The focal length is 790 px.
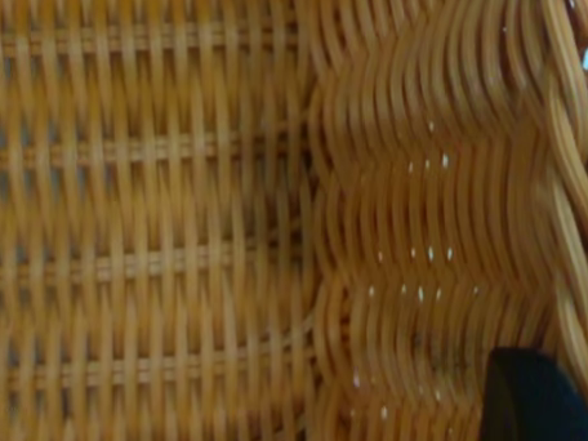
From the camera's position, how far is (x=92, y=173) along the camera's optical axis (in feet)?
0.720

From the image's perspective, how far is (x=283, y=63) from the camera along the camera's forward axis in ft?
0.723

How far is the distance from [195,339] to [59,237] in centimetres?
4.7

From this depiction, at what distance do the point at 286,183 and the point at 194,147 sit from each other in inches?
1.10

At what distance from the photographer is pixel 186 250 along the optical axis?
0.221m

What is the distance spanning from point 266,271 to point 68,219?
0.186ft

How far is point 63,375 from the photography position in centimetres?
22.2

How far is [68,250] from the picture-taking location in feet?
0.722

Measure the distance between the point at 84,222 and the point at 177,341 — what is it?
0.042m

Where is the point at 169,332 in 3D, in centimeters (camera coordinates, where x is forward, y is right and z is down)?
(22.2, -3.5, 3.2)

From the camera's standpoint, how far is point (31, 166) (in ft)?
0.721

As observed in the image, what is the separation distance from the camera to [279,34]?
220 millimetres

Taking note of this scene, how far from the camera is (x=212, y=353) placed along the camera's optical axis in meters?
0.222

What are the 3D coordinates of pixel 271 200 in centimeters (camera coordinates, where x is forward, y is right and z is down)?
(22.3, -0.6, -0.6)

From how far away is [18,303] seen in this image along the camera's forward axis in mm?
221

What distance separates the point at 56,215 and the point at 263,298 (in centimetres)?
6.2

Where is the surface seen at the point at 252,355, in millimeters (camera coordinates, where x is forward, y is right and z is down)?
(223, -12, 38)
